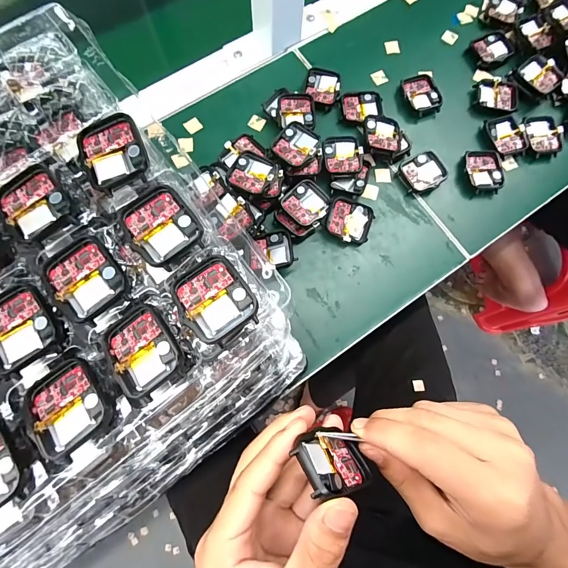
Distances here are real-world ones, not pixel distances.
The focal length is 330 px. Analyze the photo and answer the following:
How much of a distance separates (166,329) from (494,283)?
94.3 centimetres

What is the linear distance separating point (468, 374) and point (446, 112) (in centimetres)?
88.7

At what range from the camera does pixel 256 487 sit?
0.596 ft

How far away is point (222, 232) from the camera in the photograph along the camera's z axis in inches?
11.66

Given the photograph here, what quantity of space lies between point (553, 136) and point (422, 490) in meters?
0.376

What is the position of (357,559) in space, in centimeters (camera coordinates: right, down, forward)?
(6.7, 25.3, 30.5)

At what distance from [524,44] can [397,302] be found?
0.334 metres

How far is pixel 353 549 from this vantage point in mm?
311

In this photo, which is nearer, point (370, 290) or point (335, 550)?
point (335, 550)

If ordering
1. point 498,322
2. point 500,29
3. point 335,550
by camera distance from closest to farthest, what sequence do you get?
point 335,550 → point 500,29 → point 498,322

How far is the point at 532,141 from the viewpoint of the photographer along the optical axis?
1.159 feet

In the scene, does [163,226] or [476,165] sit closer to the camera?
[163,226]

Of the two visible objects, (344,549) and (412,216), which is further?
(412,216)

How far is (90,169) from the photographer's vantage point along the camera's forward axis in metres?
0.200

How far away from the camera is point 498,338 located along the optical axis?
42.09 inches

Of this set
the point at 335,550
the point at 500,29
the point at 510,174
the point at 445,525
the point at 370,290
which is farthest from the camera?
the point at 500,29

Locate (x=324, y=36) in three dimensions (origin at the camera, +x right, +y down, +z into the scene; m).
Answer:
(0.046, -0.281, 0.378)

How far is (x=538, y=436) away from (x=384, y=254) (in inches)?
43.50

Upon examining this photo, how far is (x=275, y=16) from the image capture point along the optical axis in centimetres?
32.9

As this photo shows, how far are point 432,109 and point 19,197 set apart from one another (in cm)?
38.2

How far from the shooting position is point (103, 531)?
234 mm

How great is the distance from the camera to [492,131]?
13.78 inches

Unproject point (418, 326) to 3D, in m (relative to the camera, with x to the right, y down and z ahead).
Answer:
(0.226, 0.072, 0.560)
